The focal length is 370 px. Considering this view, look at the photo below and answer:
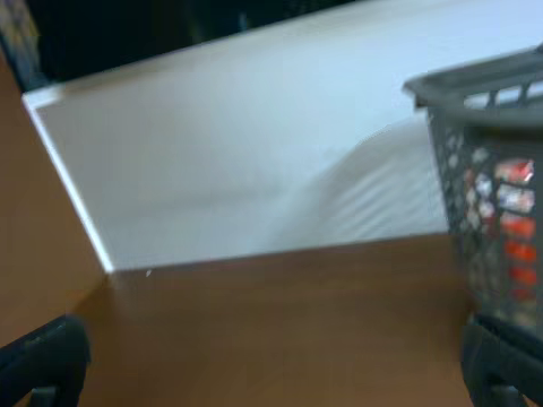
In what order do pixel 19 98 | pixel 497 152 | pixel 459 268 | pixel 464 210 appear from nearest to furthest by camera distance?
pixel 497 152 → pixel 464 210 → pixel 459 268 → pixel 19 98

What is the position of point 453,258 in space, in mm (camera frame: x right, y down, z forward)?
(278, 84, 549)

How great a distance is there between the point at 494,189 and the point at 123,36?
605 mm

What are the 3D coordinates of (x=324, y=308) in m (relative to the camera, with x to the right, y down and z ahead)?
(0.075, 0.149, 0.519)

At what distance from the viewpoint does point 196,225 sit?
0.717 meters

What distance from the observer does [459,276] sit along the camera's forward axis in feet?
1.663

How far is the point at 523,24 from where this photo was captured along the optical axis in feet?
1.599

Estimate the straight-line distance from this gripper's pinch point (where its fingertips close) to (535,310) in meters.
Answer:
0.289

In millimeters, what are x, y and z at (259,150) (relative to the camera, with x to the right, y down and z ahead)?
(-20, -90, 633)

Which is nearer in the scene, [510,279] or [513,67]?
[510,279]

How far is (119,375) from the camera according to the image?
496 millimetres

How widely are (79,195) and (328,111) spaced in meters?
0.512

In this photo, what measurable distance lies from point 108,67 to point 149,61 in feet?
0.287

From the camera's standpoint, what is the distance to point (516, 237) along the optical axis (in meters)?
0.269

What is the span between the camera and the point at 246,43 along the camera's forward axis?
1.869 feet

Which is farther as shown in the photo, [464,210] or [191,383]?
[191,383]

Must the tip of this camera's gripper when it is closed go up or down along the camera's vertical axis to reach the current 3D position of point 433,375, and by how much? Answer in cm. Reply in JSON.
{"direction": "down", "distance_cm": 14.8}

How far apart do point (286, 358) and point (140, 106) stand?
0.475 m

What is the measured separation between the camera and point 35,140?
2.211 feet

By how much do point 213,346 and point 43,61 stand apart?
57.4 centimetres

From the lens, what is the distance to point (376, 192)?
2.046 ft

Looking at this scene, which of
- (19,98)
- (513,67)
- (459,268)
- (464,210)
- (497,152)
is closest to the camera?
(497,152)

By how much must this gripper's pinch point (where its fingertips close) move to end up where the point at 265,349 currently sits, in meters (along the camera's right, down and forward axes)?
(-0.010, 0.155, 0.379)

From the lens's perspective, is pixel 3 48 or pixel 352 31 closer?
pixel 352 31

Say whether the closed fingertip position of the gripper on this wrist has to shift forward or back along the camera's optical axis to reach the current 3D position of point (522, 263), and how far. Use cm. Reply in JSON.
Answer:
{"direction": "forward", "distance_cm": 18.0}

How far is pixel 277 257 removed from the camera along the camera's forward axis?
68.4 cm

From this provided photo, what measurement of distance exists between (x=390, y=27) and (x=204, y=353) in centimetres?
52.6
